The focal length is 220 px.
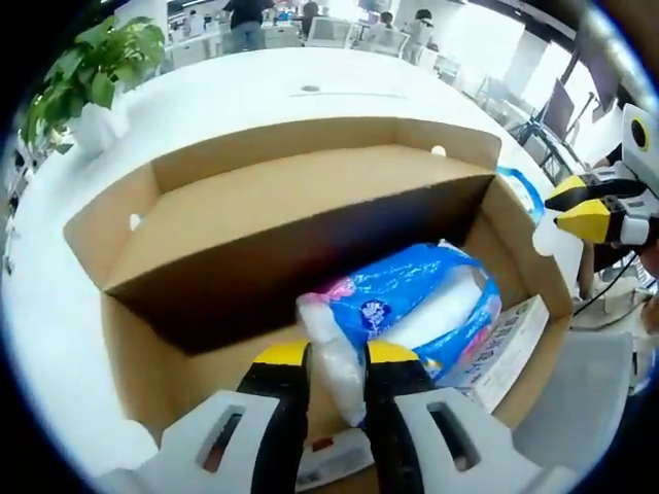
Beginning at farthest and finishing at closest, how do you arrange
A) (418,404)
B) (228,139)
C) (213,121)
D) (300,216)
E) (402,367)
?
1. (213,121)
2. (228,139)
3. (300,216)
4. (402,367)
5. (418,404)

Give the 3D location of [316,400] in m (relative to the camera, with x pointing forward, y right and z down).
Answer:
(0.119, -0.014, 0.105)

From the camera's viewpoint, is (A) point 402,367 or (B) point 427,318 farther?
(B) point 427,318

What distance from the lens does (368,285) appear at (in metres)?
0.13

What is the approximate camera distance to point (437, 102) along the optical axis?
1.506ft

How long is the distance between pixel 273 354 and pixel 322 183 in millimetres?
98

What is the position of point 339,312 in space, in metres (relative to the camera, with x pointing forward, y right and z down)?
(0.123, 0.001, 0.039)

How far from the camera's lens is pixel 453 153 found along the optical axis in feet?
0.63

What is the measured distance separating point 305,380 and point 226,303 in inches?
2.64

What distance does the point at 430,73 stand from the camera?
2.83 meters

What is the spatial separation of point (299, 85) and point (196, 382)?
503 mm

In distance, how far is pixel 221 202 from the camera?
12.0cm

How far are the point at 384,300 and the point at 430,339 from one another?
0.127ft

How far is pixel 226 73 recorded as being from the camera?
39.8 cm

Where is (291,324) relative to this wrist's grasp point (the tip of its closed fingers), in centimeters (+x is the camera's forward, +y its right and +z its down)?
(2.6, -3.1, 0.8)

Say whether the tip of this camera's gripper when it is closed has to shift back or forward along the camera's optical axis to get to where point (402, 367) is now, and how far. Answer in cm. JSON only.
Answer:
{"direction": "back", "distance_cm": 5.1}

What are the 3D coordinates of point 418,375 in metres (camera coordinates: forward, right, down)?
(0.068, 0.031, 0.049)

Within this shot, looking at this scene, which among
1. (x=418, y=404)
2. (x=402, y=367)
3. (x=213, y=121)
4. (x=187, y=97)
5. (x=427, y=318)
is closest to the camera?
(x=418, y=404)

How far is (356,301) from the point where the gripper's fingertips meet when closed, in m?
0.02

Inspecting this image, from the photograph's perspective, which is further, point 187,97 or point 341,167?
point 187,97

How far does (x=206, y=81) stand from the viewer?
1.199 feet

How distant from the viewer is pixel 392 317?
12.0 cm

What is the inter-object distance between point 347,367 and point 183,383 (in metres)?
0.11

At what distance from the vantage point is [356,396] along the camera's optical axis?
0.11 metres

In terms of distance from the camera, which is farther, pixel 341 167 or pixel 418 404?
pixel 341 167

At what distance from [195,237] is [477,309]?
17.1 centimetres

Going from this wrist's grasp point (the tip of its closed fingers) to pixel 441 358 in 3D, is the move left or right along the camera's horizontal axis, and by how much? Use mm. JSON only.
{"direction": "right", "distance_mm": 64}
